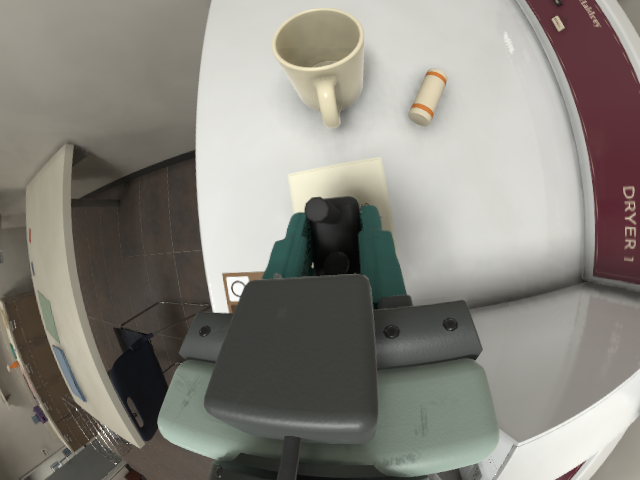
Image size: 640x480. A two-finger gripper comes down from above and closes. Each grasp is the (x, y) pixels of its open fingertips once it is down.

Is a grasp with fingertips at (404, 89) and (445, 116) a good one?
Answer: Yes

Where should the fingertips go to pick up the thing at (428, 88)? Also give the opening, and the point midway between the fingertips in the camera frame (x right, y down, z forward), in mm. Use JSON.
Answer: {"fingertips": [[408, 89], [445, 108]], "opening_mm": 47, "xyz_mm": [122, -160, 228]}

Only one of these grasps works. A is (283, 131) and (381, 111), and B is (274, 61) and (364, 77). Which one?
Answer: B

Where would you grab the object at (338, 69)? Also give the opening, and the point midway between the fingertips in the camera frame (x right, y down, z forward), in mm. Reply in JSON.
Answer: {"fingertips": [[277, 71], [371, 56]], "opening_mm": 90, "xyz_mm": [3, -165, 186]}

